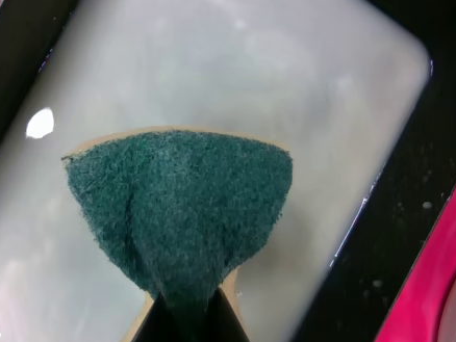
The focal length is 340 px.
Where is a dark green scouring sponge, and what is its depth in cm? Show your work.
Location: (179, 190)
Edge pixels: (123, 271), (292, 172)
Apparent size = sqrt((292 - 123)^2 + (271 - 172)^2) = 196 px
Actual size: about 4.9 cm
Distance = focal length * actual size / apparent size = 340 * 4.9 / 196 = 8.5 cm
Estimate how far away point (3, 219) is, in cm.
15.2
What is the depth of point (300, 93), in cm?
17.0
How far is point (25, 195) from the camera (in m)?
0.153
